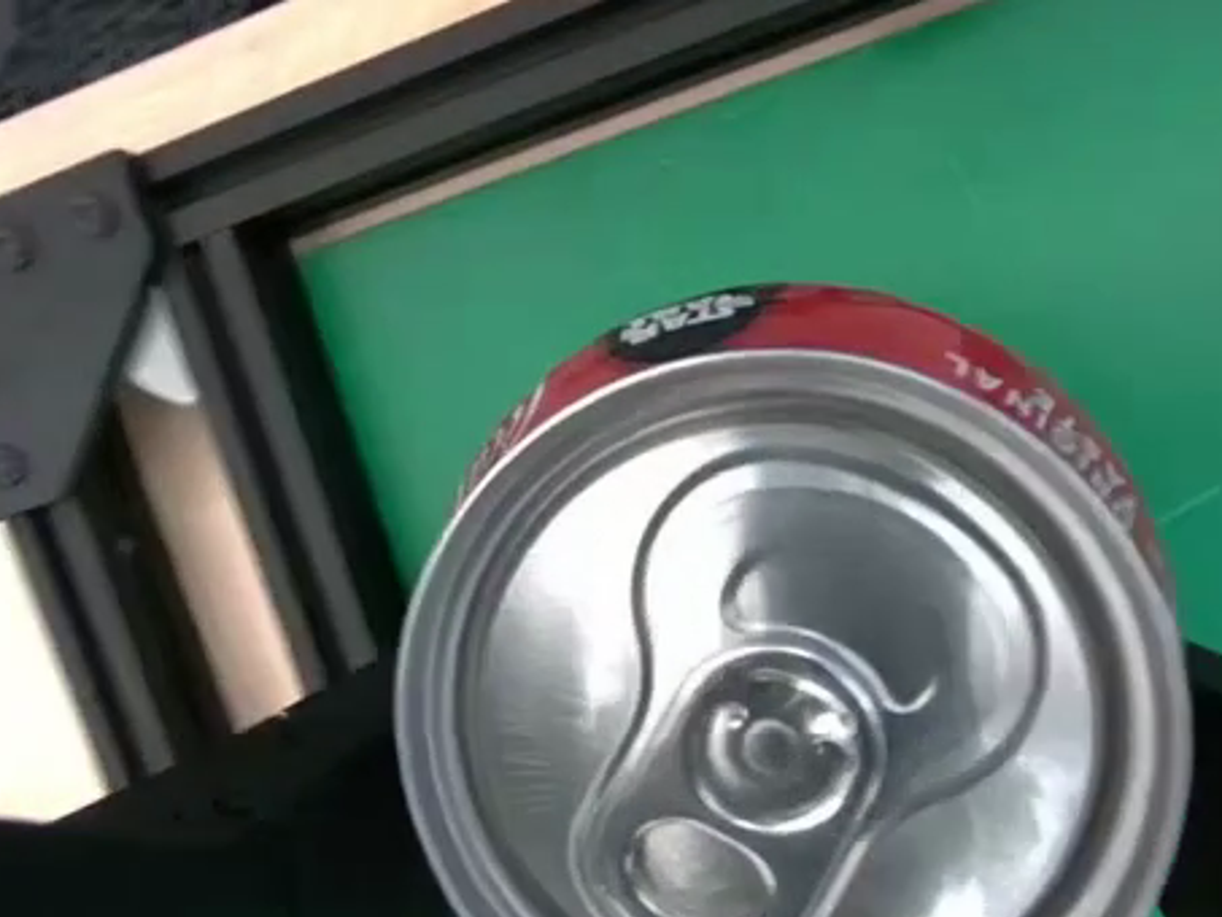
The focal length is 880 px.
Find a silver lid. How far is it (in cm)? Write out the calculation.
Position in the image: (859, 567)
Edge pixels: (403, 660), (1180, 660)
Apparent span = 1180 - 403 = 777 px
Actual span: about 6.3 cm
Depth = focal length * actual span / apparent span = 880 * 6.3 / 777 = 7.1 cm
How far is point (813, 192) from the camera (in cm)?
18.9
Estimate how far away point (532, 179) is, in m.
0.198
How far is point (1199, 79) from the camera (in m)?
0.172
